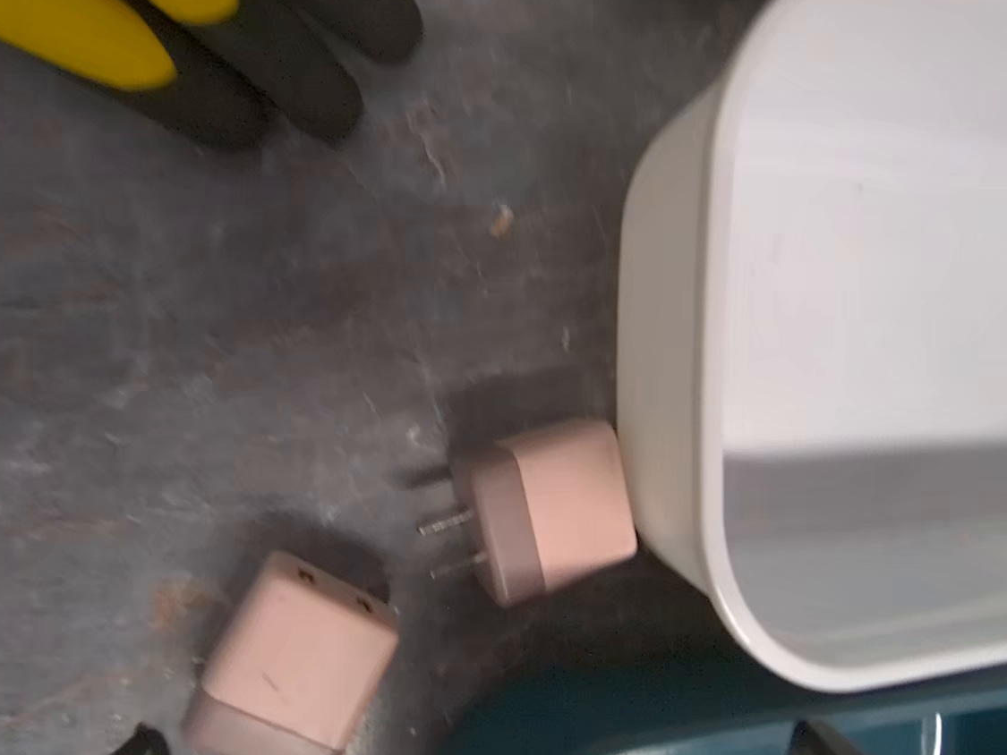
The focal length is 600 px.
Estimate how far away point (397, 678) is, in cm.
18.8
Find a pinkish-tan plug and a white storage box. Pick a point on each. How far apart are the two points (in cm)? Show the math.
Pinkish-tan plug: at (543, 497), depth ~ 16.6 cm
White storage box: at (973, 274), depth ~ 22.8 cm
Difference in the image plane ~ 18.7 cm
Depth difference = 22.8 - 16.6 = 6.2 cm
Total distance = sqrt(difference in the image plane**2 + depth difference**2) = sqrt(18.7**2 + 6.2**2) = 19.7 cm
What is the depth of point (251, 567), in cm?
17.3
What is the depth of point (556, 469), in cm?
16.6
